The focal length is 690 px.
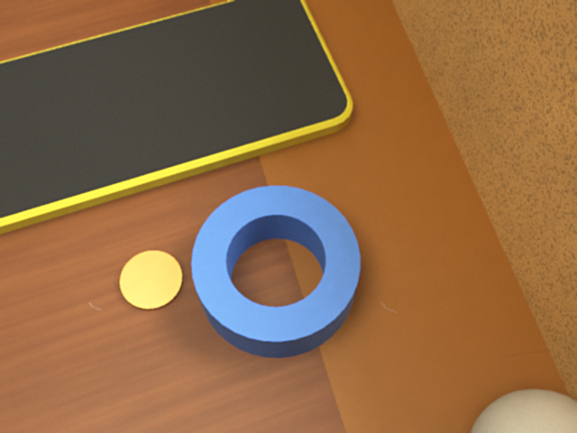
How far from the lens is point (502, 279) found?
0.781 feet

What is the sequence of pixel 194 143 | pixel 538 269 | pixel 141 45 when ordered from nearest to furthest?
pixel 538 269
pixel 194 143
pixel 141 45

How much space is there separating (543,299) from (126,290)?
137 millimetres

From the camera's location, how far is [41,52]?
27.3 centimetres

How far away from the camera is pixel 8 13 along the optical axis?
0.963 feet

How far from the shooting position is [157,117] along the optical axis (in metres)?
0.259

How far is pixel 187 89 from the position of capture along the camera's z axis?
0.867 ft

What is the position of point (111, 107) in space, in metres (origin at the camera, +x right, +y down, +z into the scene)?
(-0.067, -0.041, 0.261)

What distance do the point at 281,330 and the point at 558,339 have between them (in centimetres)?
8.8

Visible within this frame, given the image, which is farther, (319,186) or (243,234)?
(319,186)

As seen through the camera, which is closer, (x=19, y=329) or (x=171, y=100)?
(x=19, y=329)

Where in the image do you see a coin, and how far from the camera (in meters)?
(151, 280), 0.237 meters

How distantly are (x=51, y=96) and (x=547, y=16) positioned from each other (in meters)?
0.178

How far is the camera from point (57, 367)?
8.88 inches

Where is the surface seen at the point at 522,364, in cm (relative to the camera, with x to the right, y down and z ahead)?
(7.6, 4.8, 22.5)

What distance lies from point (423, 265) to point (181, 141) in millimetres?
98

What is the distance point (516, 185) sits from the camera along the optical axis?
0.726ft

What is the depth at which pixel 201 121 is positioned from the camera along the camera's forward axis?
258 millimetres
